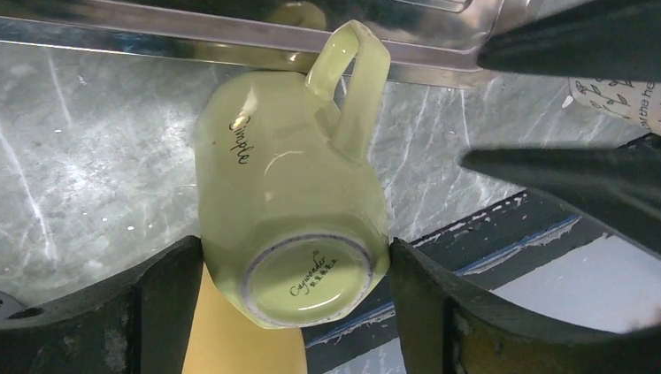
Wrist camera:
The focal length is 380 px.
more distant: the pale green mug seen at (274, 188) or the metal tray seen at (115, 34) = The metal tray.
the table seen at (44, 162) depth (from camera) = 19 cm.
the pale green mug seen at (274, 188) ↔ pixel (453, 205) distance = 23 cm.
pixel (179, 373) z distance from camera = 12 cm.
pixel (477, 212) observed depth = 33 cm.
